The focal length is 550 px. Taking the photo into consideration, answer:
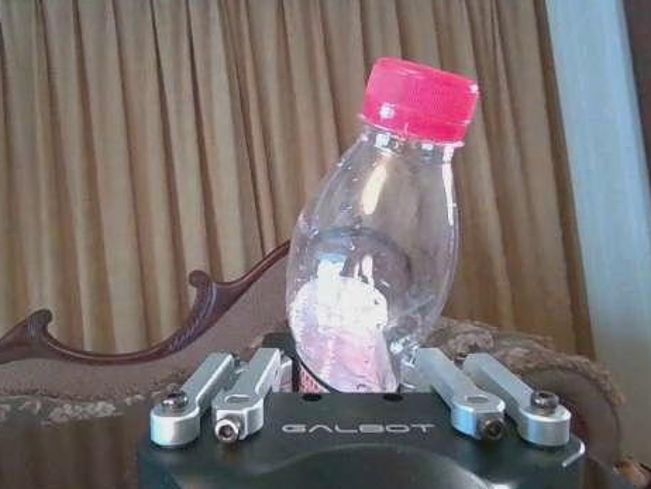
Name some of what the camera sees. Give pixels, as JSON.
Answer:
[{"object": "bottle", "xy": [378, 257]}]

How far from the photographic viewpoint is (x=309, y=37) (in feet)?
8.351

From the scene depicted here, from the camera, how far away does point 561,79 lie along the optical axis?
2.205 m

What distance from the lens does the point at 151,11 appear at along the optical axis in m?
2.441

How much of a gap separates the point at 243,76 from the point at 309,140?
42.0 cm

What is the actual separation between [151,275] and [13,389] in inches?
31.91

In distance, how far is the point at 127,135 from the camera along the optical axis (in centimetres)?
241.5

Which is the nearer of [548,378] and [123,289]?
[548,378]

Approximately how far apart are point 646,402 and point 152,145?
2173 millimetres

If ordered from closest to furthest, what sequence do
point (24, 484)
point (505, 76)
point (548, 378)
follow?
point (24, 484)
point (548, 378)
point (505, 76)

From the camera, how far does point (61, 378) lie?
181.0 cm

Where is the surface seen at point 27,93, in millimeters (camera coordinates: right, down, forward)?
(-1321, -669, 2370)

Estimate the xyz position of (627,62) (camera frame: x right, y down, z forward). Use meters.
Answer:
(1.003, -0.604, 1.814)

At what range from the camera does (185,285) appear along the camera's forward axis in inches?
94.82

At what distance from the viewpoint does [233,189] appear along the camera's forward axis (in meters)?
2.419

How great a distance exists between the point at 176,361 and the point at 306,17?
166.5 cm

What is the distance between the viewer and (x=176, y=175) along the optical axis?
2.423 meters
